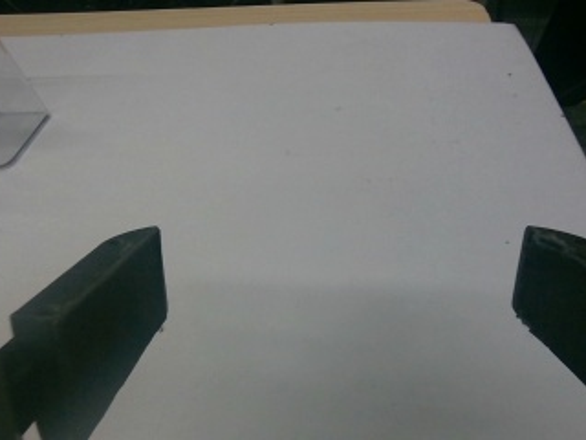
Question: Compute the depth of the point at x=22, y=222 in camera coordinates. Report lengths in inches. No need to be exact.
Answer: 9 inches

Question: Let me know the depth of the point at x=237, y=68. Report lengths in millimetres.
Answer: 315 millimetres

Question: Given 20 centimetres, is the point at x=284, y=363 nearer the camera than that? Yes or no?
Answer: yes

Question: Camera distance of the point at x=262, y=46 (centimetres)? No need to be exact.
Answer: 33 centimetres

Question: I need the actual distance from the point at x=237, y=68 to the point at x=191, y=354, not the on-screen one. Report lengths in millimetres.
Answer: 229 millimetres

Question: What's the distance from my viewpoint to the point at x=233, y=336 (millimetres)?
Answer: 175 millimetres

